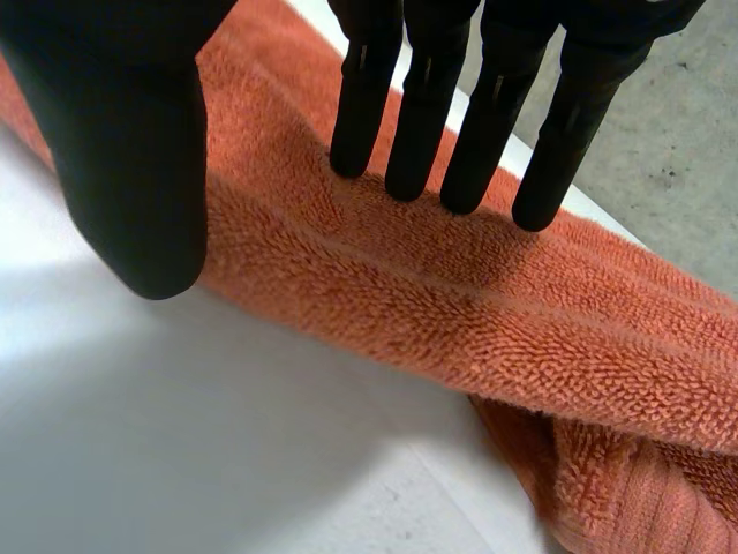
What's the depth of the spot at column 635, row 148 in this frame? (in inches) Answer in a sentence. The camera sees the spot at column 635, row 148 at a depth of 21.4 inches.
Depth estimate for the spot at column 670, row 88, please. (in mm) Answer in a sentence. From the viewpoint of this photo, the spot at column 670, row 88 is 513 millimetres away.
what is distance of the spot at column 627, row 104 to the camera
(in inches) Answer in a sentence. From the viewpoint of this photo, the spot at column 627, row 104 is 21.3 inches away.
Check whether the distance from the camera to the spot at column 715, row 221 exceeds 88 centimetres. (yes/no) No.
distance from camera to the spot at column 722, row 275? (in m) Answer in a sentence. In camera coordinates, the spot at column 722, row 275 has a depth of 0.514 metres.
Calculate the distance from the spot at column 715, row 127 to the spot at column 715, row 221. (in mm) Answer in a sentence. The spot at column 715, row 127 and the spot at column 715, row 221 are 103 millimetres apart.
